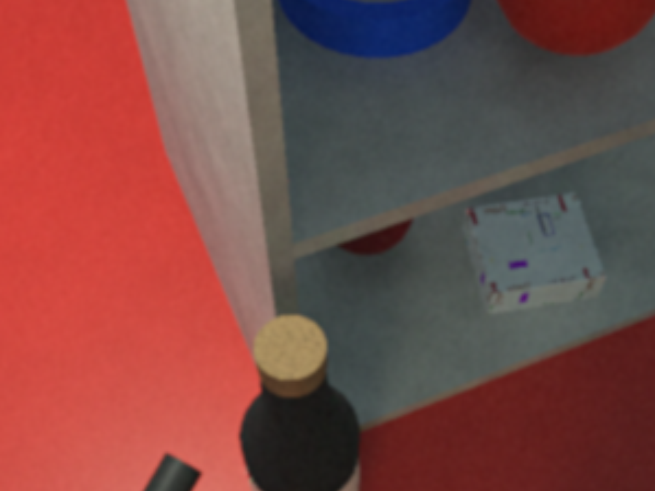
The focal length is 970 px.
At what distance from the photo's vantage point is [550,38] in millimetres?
441

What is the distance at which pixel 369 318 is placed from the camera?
65.6 centimetres

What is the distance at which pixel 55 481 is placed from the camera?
609 millimetres

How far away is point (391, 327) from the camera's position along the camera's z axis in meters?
0.65

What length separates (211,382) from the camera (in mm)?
645

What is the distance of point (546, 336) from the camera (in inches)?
25.42

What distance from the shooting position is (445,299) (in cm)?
66.3

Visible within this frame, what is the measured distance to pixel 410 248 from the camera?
2.251 ft
